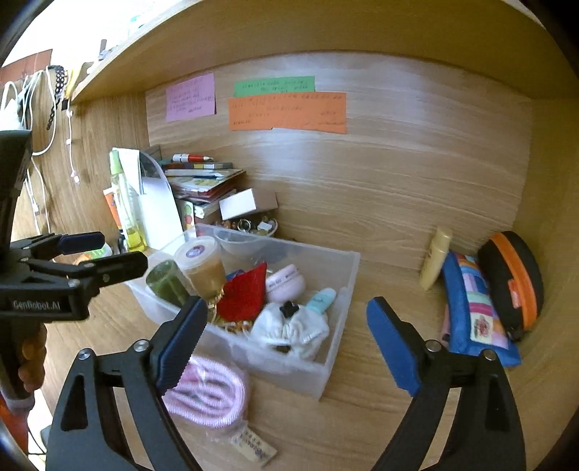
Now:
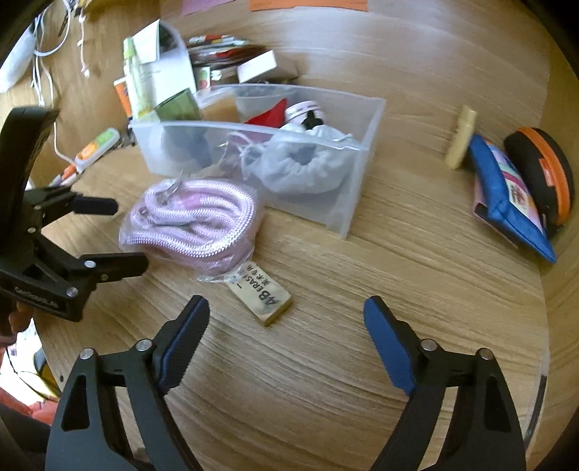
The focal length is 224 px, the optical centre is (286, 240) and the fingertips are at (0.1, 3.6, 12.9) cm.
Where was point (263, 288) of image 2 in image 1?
[257, 447]
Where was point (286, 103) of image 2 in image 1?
[266, 268]
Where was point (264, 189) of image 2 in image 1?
[251, 367]
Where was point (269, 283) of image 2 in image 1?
[261, 443]
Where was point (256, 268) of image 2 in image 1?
[251, 433]
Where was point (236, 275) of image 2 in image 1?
[237, 438]
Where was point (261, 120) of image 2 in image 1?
[245, 283]
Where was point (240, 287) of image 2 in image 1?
[241, 447]
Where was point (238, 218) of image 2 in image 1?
[233, 399]
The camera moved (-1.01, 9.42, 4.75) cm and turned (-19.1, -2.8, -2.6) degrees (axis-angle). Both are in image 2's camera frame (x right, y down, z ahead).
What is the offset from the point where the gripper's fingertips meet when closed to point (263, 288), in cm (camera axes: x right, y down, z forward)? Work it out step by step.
Same point in image 1: (257, 447)
Lens distortion: too large to triangulate
Depth ≈ 13.1 cm
Right of the camera = (x - centre x) * depth / focal length = (263 - 286) * 13.1 / 224 = -1.3 cm
Down from the camera = (y - centre y) * depth / focal length = (288 - 240) * 13.1 / 224 = 2.8 cm
From the fingertips = (right, down, depth) - fingertips = (-1.3, 2.8, 13.1) - (0.1, 3.6, 12.9) = (-1.4, -0.8, 0.2) cm
Between the fingers? yes
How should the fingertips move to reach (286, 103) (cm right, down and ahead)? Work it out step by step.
Same point in image 1: (266, 268)
Lens distortion: too large to triangulate
Depth ≈ 21.1 cm
Right of the camera ≈ 0.0 cm
Down from the camera ≈ -14.9 cm
From the fingertips = (right, down, depth) - fingertips = (0.0, -14.9, 21.1) - (0.1, 3.6, 12.9) = (-0.1, -18.5, 8.2) cm
Between the fingers? no
